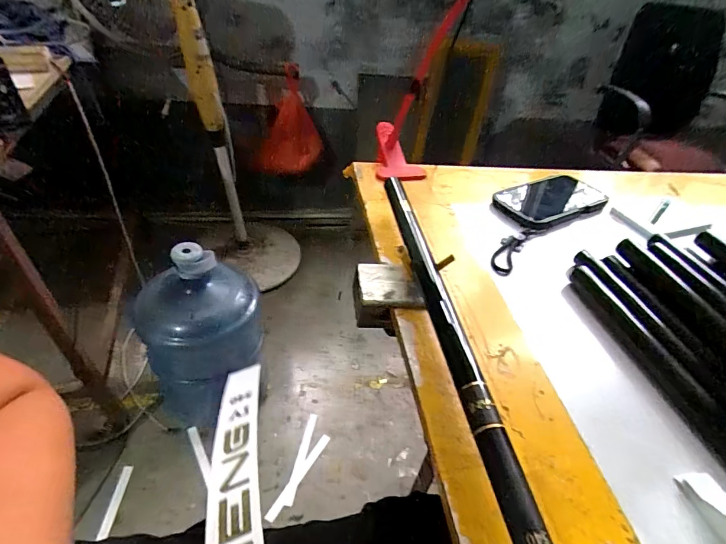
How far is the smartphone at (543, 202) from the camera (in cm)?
54.2
